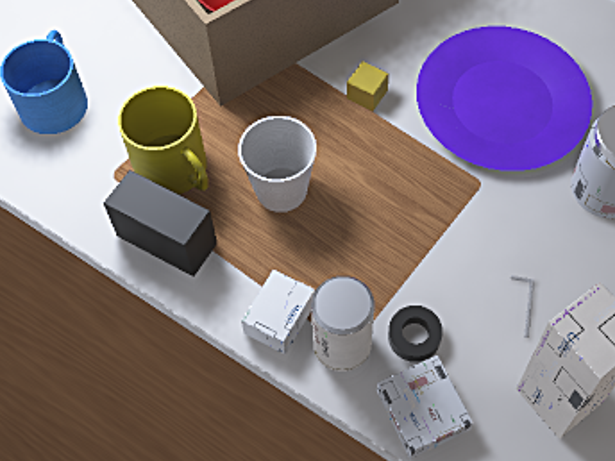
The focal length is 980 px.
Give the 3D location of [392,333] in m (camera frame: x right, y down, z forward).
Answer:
(0.097, 0.116, 1.118)

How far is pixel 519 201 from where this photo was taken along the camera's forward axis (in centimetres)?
121.3

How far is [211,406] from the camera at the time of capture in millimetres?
1843

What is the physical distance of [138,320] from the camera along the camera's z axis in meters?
1.924

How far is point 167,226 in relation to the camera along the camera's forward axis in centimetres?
111.6

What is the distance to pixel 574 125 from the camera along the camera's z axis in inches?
49.02

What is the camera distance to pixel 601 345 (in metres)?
0.911

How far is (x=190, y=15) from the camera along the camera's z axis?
1171mm

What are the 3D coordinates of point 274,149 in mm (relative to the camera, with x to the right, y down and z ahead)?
(-41, -101, 1207)

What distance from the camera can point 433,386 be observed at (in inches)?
42.42

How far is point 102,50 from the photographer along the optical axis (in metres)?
1.337

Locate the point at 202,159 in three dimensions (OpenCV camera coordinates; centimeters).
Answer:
(-12.9, -8.8, 122.1)
